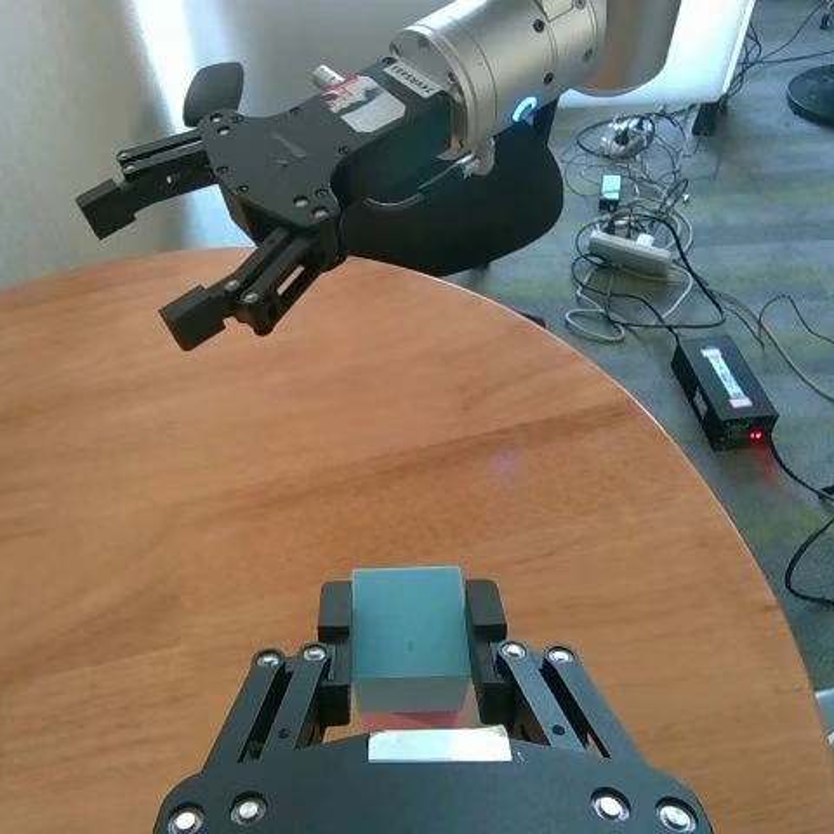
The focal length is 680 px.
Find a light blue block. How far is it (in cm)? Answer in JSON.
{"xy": [412, 668], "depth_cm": 16.0}
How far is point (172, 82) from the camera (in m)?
1.231
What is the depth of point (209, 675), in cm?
27.2
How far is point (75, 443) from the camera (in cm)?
36.8
